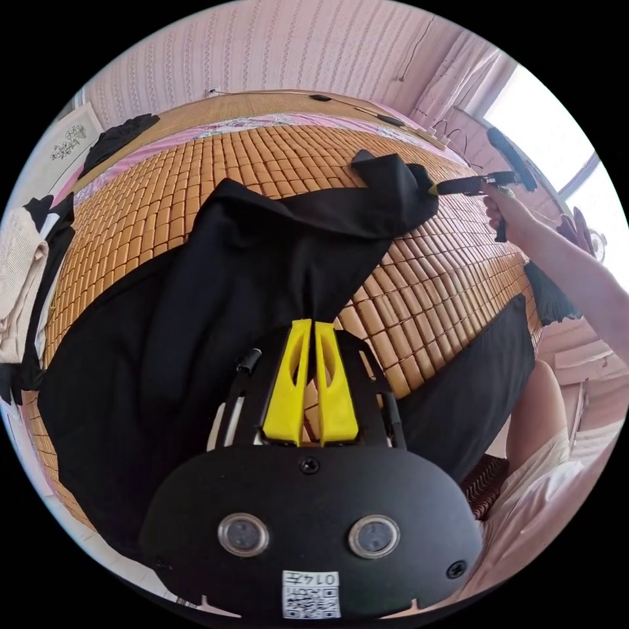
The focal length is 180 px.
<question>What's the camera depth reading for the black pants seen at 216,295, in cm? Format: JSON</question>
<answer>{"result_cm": 16.2}</answer>
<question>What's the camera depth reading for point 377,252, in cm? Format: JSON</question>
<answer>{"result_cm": 22.5}</answer>
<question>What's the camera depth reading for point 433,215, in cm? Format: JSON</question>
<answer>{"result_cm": 27.5}</answer>
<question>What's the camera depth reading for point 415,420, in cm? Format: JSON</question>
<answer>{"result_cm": 16.4}</answer>
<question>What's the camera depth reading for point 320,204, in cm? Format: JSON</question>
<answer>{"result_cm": 22.4}</answer>
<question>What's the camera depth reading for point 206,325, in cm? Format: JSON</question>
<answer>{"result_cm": 15.5}</answer>
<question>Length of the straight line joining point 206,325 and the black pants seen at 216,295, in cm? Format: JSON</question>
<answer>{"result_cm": 3.1}</answer>
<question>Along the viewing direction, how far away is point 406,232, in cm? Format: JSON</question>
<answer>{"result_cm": 25.0}</answer>
